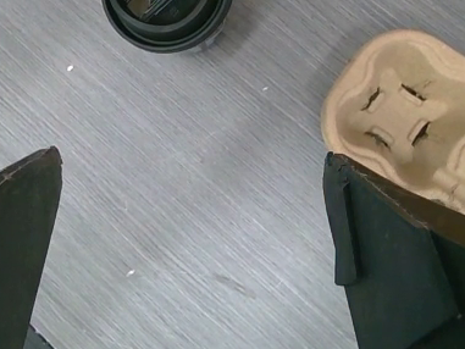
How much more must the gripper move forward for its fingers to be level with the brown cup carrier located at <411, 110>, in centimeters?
15.1 centimeters
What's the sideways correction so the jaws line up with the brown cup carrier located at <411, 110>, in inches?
6.5 inches right
